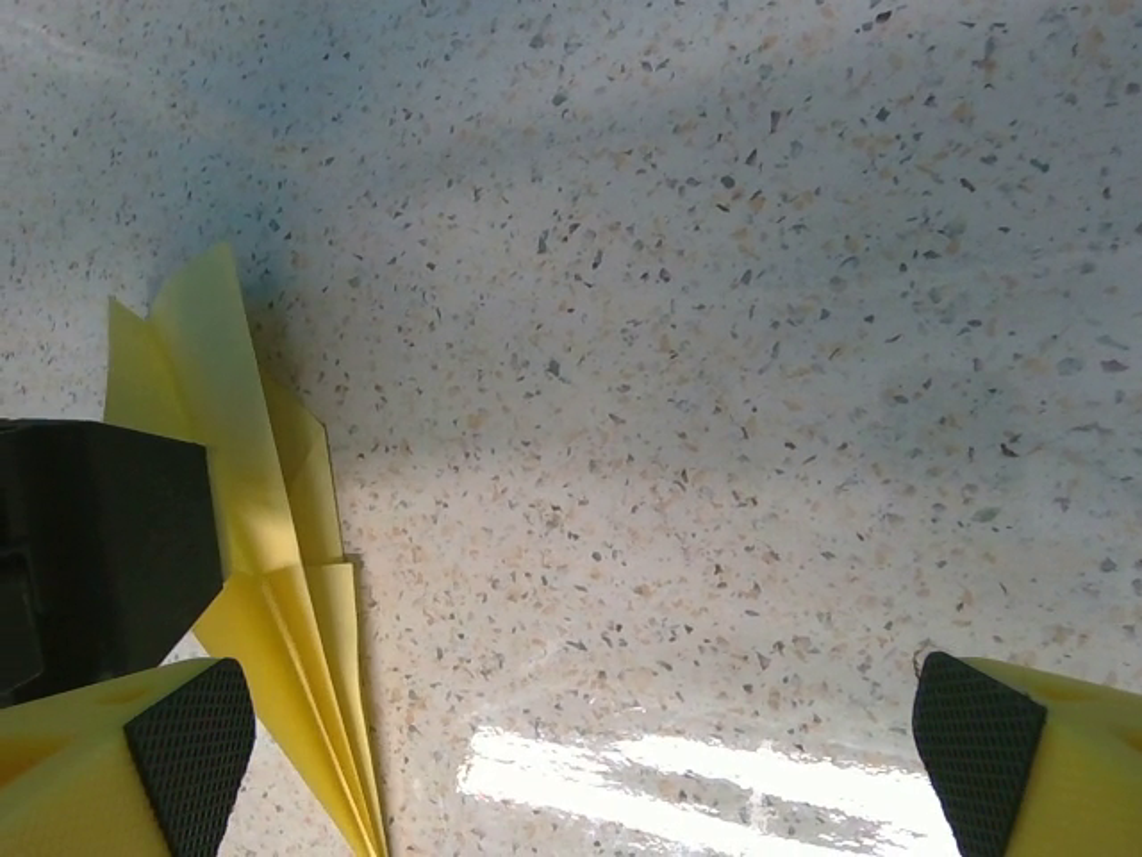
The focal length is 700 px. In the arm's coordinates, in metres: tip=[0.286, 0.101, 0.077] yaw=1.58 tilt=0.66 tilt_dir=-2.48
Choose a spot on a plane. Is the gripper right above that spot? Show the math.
Plane: at (268, 590)
Where the gripper would land: (718, 603)
Offset right in the picture ≈ -0.129 m
Offset up in the picture ≈ -0.004 m
Picture right, in the arm's axes = (cos(yaw), sin(yaw)) = (cos(1.58), sin(1.58)) = (-0.009, 1.000)
Picture up, in the arm's axes = (-sin(yaw), cos(yaw)) = (-1.000, -0.009)
Move = offset right × picture right + offset up × picture up = -0.129 × (-0.009, 1.000) + (-0.004) × (-1.000, -0.009) = (0.005, -0.129) m
New position = tip + move = (0.286, 0.101) + (0.005, -0.129) = (0.291, -0.028) m
Distance to move = √(0.005² + (-0.129)²) = 0.129 m
Lined up (within 0.02 m)? 0.129 ≥ 0.02, so no
